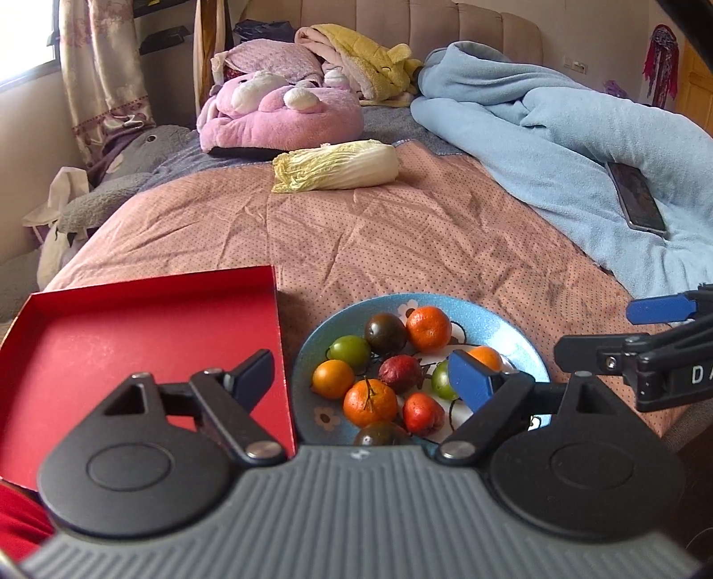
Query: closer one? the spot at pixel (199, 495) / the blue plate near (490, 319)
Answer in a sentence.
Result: Comparing the spot at pixel (199, 495) and the blue plate near (490, 319), the smaller distance from the camera belongs to the spot at pixel (199, 495).
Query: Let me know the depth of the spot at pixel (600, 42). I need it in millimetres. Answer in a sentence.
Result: Looking through the camera, the spot at pixel (600, 42) is about 1581 mm away.
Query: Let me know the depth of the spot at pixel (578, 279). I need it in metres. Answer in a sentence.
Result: The spot at pixel (578, 279) lies at roughly 0.364 m from the camera.
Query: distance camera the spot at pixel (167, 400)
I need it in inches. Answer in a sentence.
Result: The estimated depth of the spot at pixel (167, 400) from the camera is 3.2 in.
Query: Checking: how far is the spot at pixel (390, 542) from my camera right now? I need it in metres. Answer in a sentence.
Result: Relative to the camera, the spot at pixel (390, 542) sits at a depth of 0.036 m.
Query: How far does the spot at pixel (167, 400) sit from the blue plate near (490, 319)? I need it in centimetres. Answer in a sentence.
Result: As the crow flies, the blue plate near (490, 319) to the spot at pixel (167, 400) is 27.3 cm.
